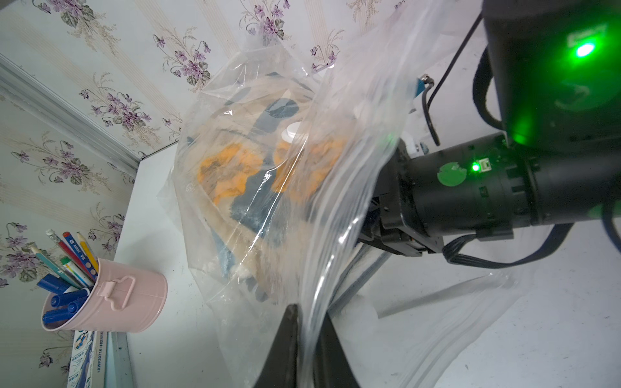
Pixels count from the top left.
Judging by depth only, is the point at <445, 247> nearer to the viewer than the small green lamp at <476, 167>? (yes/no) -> no
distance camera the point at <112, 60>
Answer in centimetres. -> around 48.5 centimetres
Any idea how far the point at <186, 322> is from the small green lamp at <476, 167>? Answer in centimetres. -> around 41.7 centimetres
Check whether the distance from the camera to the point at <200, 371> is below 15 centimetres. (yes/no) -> no
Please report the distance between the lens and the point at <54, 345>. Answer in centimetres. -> around 38.8 centimetres
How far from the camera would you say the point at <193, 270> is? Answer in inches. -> around 14.9 inches
